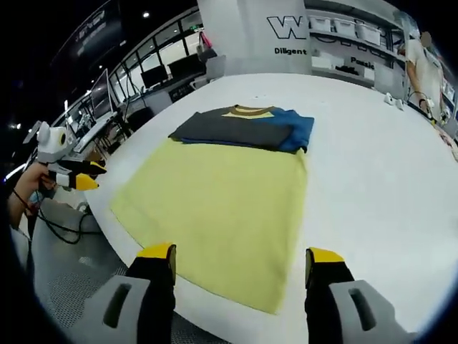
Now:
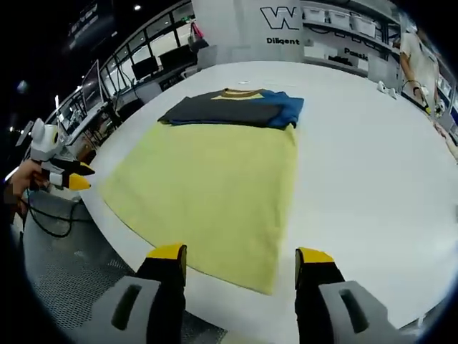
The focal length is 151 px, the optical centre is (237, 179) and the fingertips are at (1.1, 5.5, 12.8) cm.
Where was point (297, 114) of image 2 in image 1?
[307, 136]
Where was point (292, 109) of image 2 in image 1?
[302, 130]
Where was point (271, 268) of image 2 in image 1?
[278, 291]
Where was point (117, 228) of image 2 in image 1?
[127, 244]
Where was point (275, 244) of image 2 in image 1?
[283, 268]
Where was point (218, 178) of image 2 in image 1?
[229, 204]
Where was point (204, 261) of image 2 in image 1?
[213, 282]
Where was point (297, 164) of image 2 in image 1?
[306, 191]
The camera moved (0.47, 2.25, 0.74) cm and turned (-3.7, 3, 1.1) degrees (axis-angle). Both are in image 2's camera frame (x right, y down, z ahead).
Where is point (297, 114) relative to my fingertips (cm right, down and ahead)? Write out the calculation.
Match in image 1: (307, 136)
Lens distortion: too large to triangulate
Estimated depth ≈ 25.9 cm
Right of the camera ≈ 11.6 cm
Down from the camera ≈ -12.7 cm
From the fingertips = (right, down, depth) − fingertips = (11.6, -12.7, 25.9) − (1.1, 5.5, 12.8) = (10.5, -18.2, 13.1) cm
Between the fingers? no
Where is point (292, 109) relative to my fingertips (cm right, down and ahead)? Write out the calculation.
Match in image 1: (302, 130)
Lens distortion: too large to triangulate
Estimated depth ≈ 27.2 cm
Right of the camera ≈ 11.2 cm
Down from the camera ≈ -14.4 cm
From the fingertips = (right, down, depth) − fingertips = (11.2, -14.4, 27.2) − (1.1, 5.5, 12.8) = (10.1, -19.9, 14.4) cm
Between the fingers? no
